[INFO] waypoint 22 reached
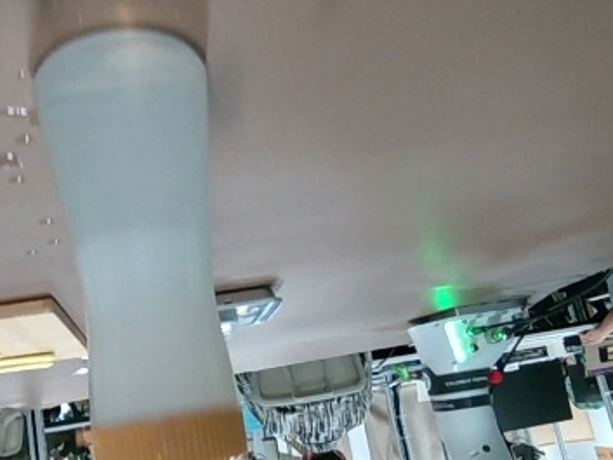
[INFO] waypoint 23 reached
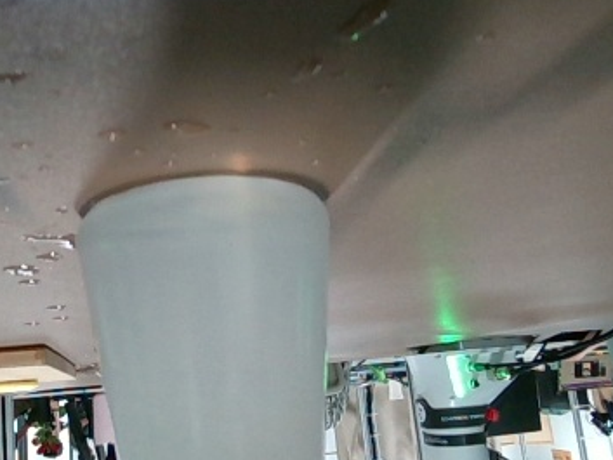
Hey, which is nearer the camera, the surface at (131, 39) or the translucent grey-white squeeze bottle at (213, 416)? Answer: The surface at (131, 39)
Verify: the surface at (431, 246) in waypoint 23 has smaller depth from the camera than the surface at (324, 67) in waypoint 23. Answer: No
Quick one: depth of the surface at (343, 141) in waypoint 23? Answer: Approx. 152 millimeters
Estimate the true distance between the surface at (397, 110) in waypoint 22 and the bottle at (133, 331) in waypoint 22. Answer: Approx. 208 millimeters
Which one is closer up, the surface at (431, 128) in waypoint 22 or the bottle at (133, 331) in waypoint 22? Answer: The bottle at (133, 331) in waypoint 22
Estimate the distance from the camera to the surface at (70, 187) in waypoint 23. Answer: Approx. 157 millimeters
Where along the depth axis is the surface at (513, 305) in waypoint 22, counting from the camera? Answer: Approx. 1359 millimeters
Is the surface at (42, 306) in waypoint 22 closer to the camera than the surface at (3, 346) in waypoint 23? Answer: No
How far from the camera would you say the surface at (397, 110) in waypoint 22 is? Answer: Approx. 368 millimeters
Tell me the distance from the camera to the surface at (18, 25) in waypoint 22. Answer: Approx. 226 millimeters
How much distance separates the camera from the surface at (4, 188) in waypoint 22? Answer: Approx. 354 millimeters
